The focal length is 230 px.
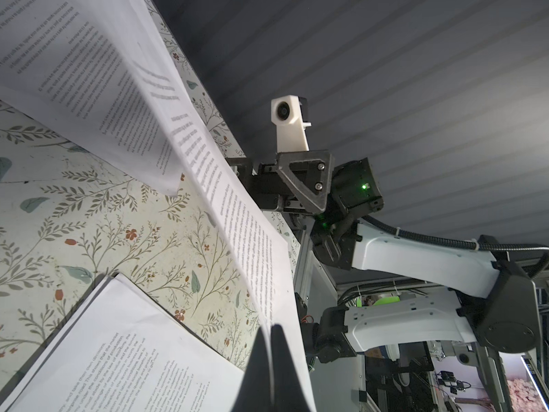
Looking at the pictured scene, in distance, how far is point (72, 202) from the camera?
25.4 centimetres

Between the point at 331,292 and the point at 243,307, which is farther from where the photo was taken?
the point at 331,292

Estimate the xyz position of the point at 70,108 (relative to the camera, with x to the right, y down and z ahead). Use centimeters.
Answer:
(-24.9, -11.1, 27.5)

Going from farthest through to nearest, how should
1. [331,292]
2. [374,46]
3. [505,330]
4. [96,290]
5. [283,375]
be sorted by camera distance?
[331,292] → [374,46] → [505,330] → [96,290] → [283,375]

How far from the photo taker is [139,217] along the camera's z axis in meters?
0.314

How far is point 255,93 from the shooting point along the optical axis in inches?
22.03

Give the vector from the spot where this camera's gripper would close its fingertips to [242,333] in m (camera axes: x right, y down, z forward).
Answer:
(-0.056, 0.166, 0.324)

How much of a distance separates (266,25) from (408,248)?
0.477 m

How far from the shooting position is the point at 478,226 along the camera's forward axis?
60.2cm

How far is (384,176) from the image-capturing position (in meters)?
0.592

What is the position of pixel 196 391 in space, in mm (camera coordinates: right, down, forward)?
(-107, 237, 313)

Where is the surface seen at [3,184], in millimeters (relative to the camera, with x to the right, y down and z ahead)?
(-257, -19, 212)

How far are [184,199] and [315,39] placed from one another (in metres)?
0.393

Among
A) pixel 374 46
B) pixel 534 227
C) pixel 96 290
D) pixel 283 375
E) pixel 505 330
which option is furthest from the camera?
pixel 534 227

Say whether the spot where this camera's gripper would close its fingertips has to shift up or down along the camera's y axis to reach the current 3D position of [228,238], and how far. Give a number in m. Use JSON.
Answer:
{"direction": "up", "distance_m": 0.039}

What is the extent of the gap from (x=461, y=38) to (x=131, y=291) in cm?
64.1

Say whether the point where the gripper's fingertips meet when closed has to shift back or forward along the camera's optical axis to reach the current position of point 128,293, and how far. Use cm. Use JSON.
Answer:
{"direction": "forward", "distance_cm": 17.8}

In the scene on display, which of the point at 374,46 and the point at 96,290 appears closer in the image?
the point at 96,290

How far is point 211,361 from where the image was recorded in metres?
0.346

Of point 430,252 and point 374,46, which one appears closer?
point 430,252

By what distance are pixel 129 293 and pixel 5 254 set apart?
0.371ft

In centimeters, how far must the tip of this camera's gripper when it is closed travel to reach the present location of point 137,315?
25.3

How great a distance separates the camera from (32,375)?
194 millimetres

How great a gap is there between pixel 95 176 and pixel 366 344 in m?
0.505

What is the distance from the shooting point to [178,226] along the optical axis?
1.189 feet

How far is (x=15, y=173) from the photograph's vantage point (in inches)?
8.68

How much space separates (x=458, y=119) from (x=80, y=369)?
0.699m
